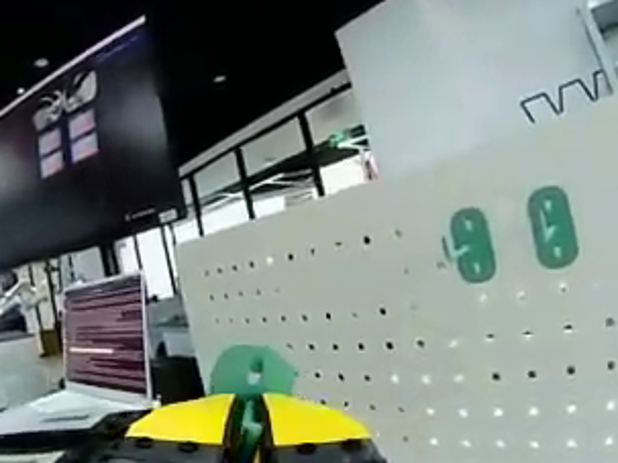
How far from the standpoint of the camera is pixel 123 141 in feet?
2.072

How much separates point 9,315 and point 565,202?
514.7 cm

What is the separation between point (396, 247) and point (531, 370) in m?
0.122

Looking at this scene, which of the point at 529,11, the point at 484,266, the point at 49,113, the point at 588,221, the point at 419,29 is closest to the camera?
the point at 588,221

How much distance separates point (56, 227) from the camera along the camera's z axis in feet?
2.265

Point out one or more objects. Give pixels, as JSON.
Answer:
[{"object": "green hook", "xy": [253, 378]}]

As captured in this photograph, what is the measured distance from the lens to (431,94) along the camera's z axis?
2.644 metres

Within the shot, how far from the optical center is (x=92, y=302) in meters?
0.806

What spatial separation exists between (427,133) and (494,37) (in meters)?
0.787

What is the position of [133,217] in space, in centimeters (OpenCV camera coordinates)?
(-26.9, -2.0, 62.9)

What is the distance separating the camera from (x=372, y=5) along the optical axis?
2879mm

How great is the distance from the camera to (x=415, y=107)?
272.3cm

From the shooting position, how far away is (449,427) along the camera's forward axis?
0.270m

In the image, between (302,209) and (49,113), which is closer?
(302,209)

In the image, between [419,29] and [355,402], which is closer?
[355,402]

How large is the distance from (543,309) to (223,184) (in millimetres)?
5011

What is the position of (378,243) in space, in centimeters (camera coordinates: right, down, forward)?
(4.8, 0.9, 29.5)

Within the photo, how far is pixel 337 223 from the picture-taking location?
31.6cm
